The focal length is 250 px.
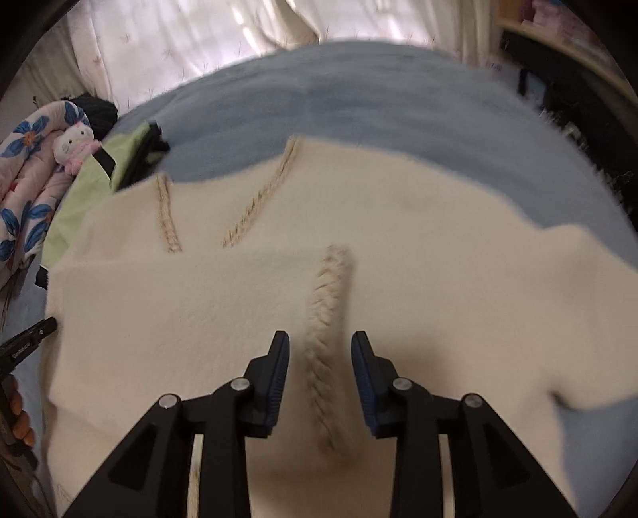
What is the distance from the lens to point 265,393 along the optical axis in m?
0.070

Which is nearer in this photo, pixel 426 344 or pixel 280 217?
pixel 426 344

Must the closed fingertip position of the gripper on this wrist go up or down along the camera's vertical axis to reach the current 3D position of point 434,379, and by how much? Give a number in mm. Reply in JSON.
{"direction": "down", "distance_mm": 21}

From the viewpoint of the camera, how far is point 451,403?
63mm

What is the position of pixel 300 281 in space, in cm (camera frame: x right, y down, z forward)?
(-1.3, 0.5, 15.9)

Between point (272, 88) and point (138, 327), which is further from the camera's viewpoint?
point (272, 88)

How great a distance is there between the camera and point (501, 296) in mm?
130

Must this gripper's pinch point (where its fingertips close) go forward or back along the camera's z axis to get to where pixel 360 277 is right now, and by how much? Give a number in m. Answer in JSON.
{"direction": "forward", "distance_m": 0.027}

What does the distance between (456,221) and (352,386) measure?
0.467 ft

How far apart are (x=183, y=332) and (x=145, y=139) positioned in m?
0.326

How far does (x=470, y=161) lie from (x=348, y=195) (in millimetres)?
156

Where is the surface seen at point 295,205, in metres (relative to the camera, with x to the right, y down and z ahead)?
(-0.021, -0.058, 0.198)

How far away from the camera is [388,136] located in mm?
246

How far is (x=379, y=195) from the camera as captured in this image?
19.2 centimetres

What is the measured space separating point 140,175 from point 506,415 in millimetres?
474

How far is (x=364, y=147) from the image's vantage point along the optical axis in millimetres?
233

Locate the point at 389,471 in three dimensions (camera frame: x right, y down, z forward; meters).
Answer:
(0.036, 0.104, 0.095)

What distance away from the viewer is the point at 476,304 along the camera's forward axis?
13.2cm

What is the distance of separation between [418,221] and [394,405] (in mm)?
143

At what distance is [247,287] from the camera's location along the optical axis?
0.165 metres

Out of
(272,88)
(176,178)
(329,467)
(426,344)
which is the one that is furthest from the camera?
(272,88)

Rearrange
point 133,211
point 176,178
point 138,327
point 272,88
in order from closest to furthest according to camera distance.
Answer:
point 138,327 → point 133,211 → point 176,178 → point 272,88

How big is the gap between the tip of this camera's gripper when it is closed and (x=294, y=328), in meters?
0.022

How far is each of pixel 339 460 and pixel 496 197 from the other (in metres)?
0.242

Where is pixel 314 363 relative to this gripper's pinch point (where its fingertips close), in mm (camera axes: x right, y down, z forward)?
(-4, 12, -2)

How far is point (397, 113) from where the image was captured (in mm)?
275

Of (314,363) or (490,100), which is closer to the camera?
(314,363)
